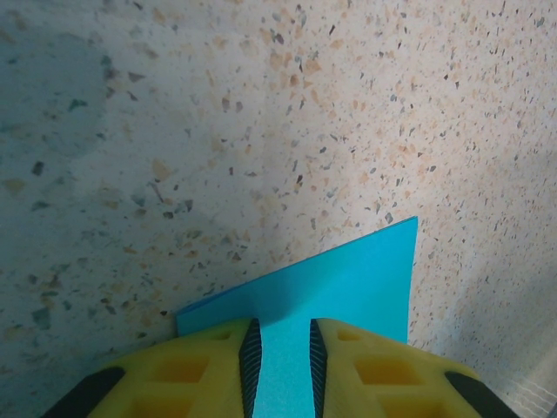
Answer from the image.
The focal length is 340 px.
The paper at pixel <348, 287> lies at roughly eleven centimetres from the camera.
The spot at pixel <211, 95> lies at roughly seven centimetres from the camera.
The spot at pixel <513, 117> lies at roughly sixteen centimetres from the camera.
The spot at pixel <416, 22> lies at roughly ten centimetres from the camera.
